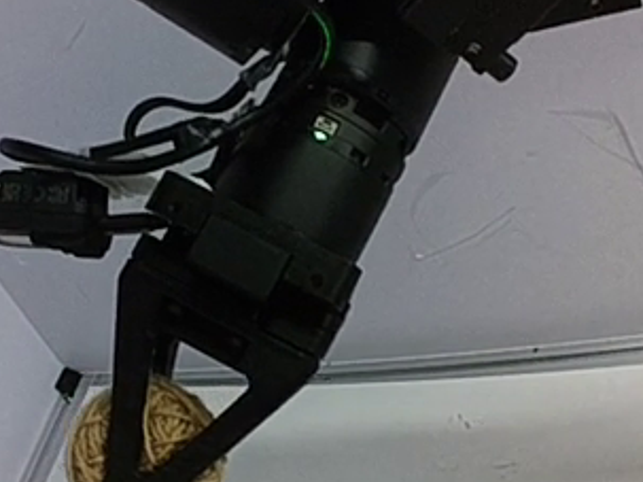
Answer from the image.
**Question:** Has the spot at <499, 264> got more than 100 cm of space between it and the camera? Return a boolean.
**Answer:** false

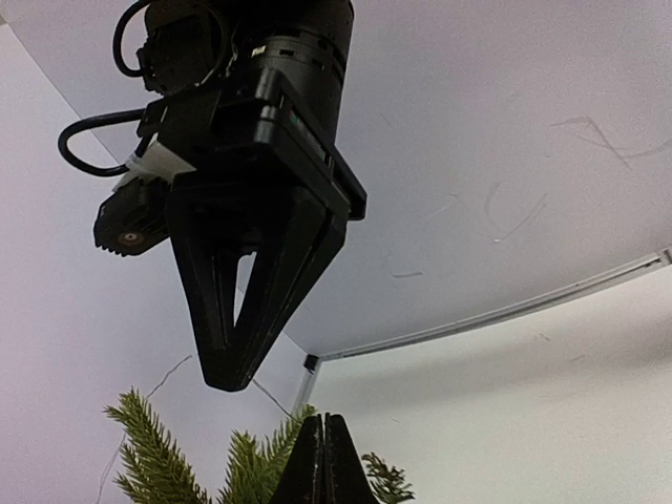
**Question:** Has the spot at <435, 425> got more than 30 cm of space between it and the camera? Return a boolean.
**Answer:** true

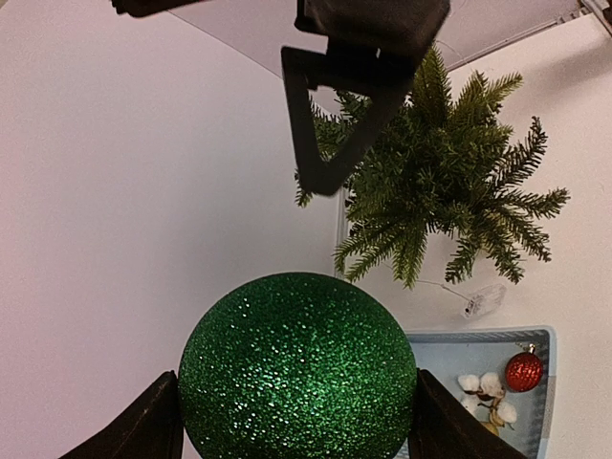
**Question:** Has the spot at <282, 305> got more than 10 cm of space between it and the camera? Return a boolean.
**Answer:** false

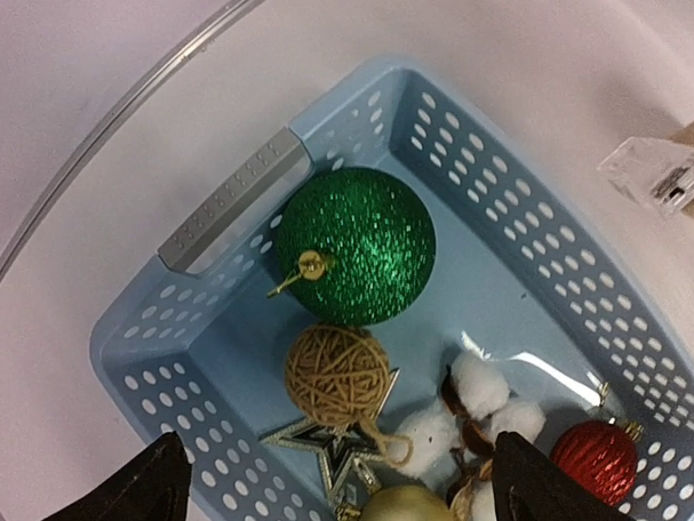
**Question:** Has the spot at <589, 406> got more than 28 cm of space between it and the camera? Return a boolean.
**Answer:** false

